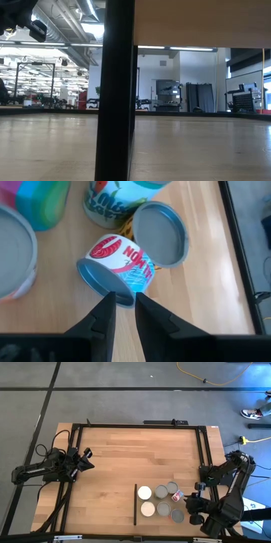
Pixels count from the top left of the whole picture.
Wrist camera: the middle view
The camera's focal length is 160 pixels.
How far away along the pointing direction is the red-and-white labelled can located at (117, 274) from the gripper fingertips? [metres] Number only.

0.011

